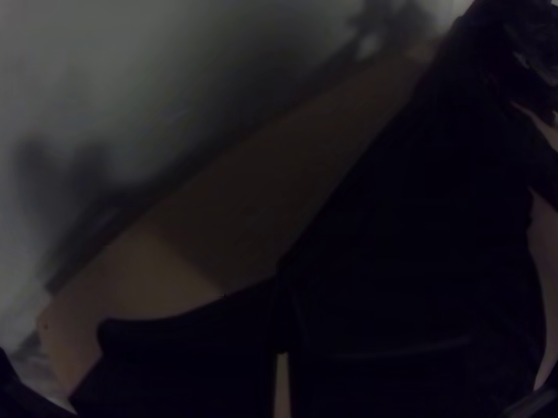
the surface at (354, 32) vs the surface at (59, 184), which is further away
A. the surface at (59, 184) B. the surface at (354, 32)
=> B. the surface at (354, 32)
How far is the surface at (366, 72) from me, looking through this camera?
A. 0.41 metres B. 0.29 metres C. 0.21 metres
=> A. 0.41 metres
Depth reading at the surface at (238, 279)?
A. 0.26 metres B. 0.13 metres C. 0.48 metres D. 0.92 metres
=> A. 0.26 metres
Could you estimate how far the surface at (200, 47) is from the camera?
A. 0.21 metres B. 0.51 metres C. 0.33 metres
=> C. 0.33 metres
